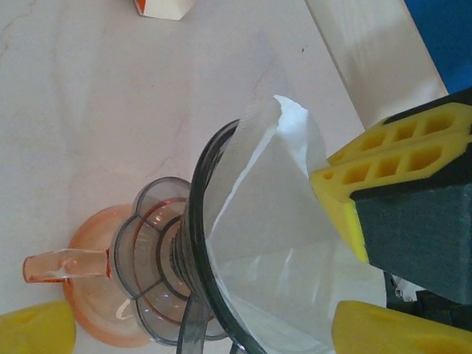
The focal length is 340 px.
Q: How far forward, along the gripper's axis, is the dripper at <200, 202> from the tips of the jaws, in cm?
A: 3.3 cm
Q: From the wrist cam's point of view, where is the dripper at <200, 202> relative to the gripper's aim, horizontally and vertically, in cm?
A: left: 0.1 cm, then up: 1.9 cm
